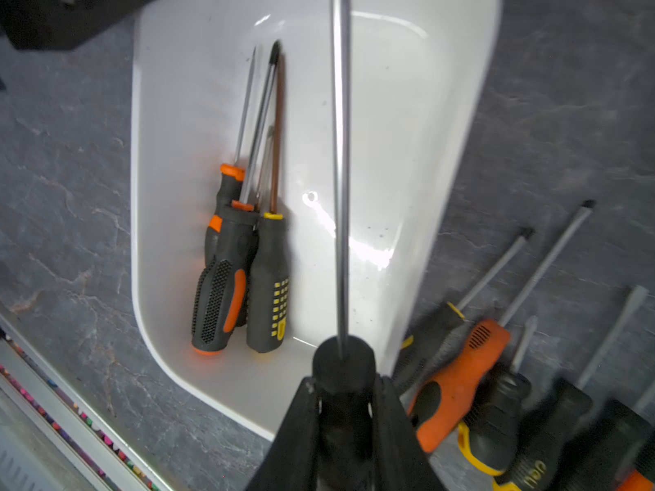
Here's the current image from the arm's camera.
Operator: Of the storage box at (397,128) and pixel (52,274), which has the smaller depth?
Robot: storage box at (397,128)
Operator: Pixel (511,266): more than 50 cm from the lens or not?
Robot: nope
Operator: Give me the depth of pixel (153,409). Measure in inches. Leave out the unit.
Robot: 10.2
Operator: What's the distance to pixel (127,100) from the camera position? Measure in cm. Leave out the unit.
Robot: 24.9
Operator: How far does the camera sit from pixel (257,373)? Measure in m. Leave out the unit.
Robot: 0.190
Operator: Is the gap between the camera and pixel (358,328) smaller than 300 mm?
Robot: yep
